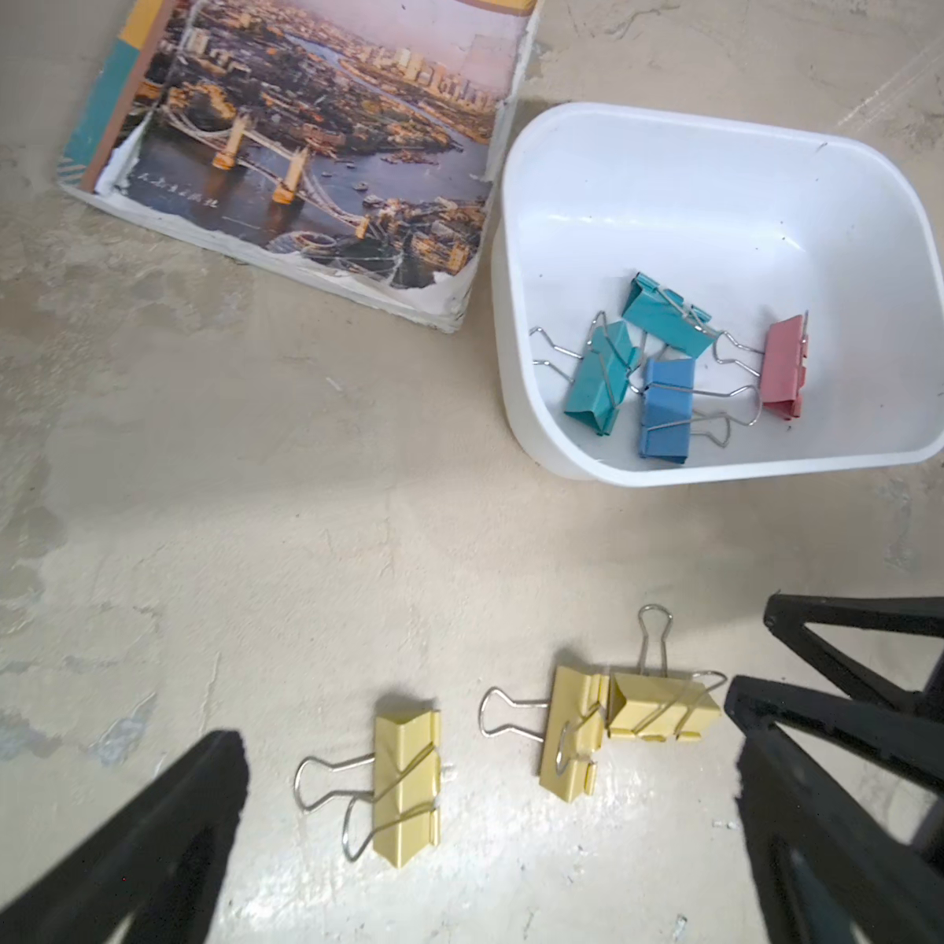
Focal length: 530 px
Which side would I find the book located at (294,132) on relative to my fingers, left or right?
Left.

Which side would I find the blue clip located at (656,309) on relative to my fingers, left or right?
Right.

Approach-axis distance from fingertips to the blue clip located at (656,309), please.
225 millimeters.

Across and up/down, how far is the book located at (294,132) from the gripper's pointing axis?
Left: 93 millimeters, up: 104 millimeters.

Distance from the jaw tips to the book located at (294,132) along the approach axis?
221 millimeters.

